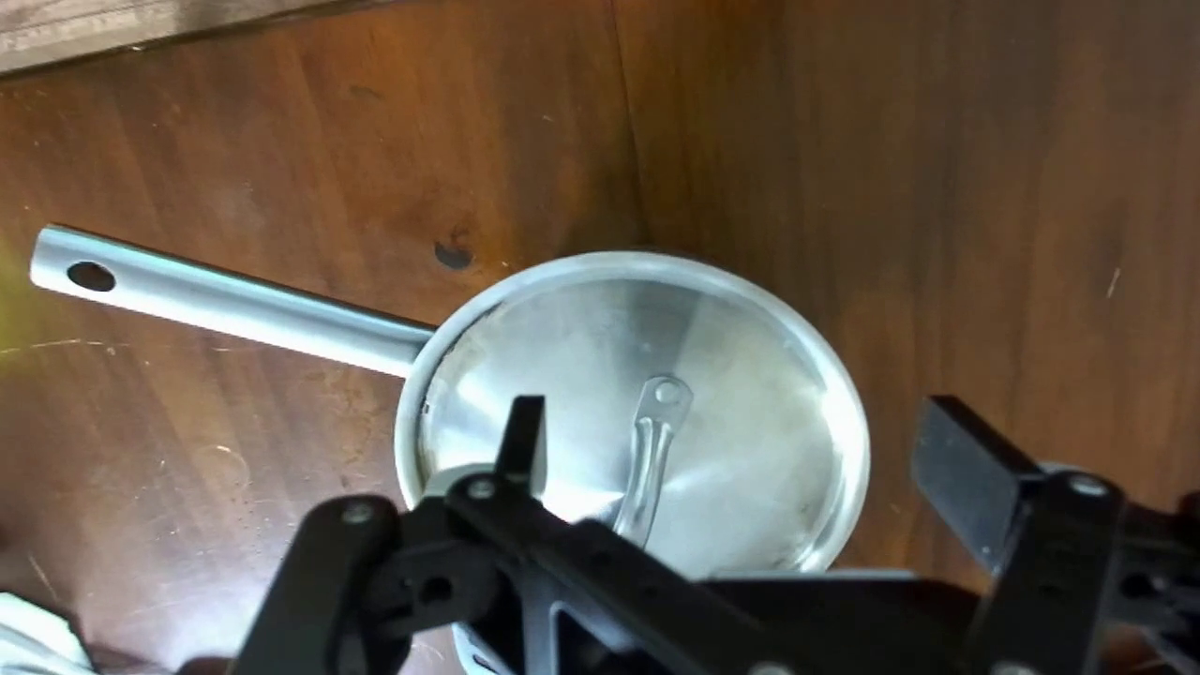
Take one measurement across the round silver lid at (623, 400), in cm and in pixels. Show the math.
Real size ~ 18.1 cm
Opposite edges: (427, 347), (868, 467)
Apparent size = sqrt((868 - 427)**2 + (467 - 347)**2) = 457 px
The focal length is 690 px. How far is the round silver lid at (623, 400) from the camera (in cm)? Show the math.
Depth = focal length * real size / apparent size = 690 * 18.1 / 457 = 27.3 cm
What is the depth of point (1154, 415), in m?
0.368
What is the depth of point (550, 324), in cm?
26.1
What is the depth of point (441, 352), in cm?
26.8
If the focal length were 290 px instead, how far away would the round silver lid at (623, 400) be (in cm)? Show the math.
Depth = focal length * real size / apparent size = 290 * 18.1 / 457 = 11.5 cm
